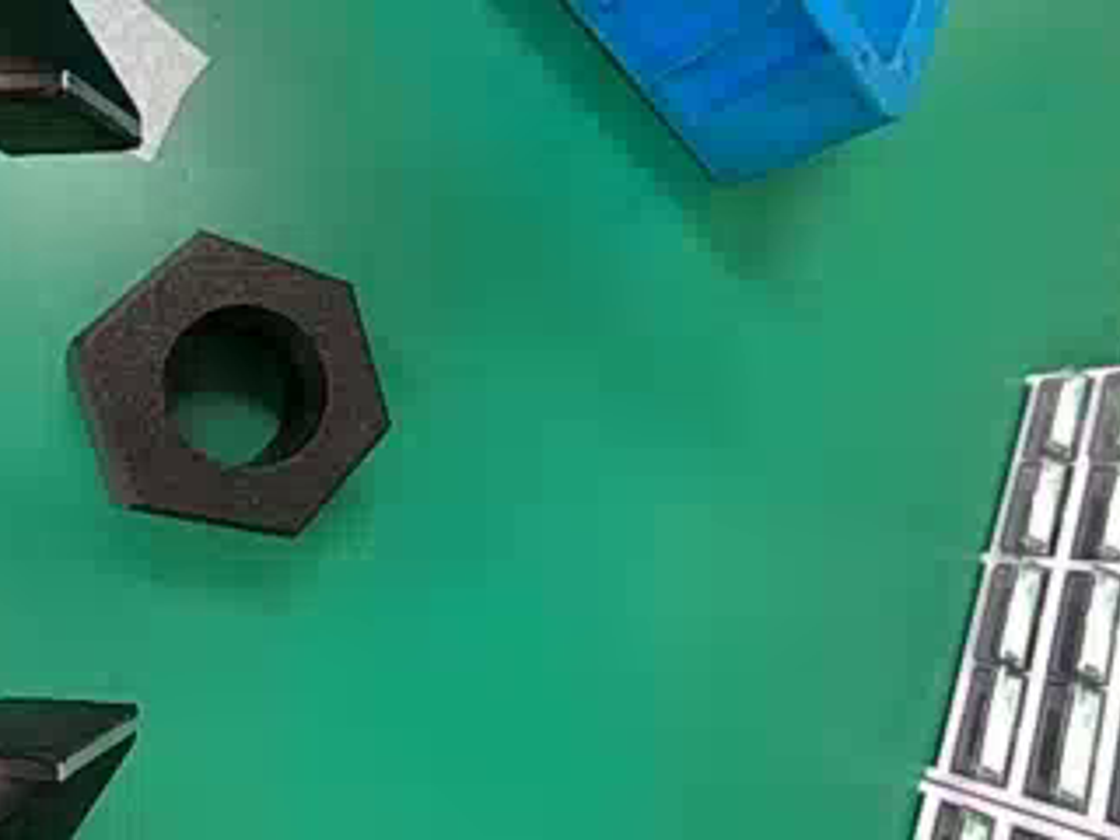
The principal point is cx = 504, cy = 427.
how far is the black hexagonal nut from the camera along each axis (x right, y down, z forward)? give three numbers in centimeters.
Answer:
(-8.3, -4.2, 22.8)
